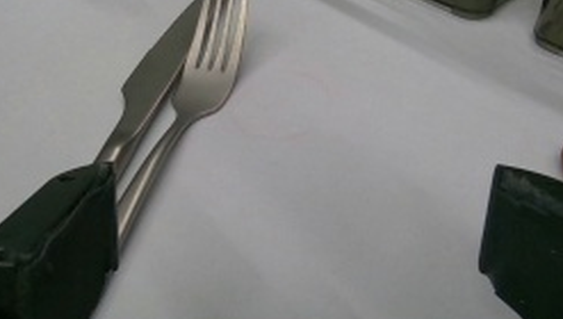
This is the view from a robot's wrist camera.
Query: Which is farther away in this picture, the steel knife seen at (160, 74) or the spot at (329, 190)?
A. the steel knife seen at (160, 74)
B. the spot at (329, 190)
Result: A
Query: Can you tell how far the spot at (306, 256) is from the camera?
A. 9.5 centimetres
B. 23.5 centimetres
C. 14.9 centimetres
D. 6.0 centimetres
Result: C
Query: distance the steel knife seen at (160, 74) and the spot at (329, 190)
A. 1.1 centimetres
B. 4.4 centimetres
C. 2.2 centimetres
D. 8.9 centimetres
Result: D
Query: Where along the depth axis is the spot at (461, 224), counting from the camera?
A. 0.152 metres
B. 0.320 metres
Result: A
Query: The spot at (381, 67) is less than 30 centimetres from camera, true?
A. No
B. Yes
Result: B
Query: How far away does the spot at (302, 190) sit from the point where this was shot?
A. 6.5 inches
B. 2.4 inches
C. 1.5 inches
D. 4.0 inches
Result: A
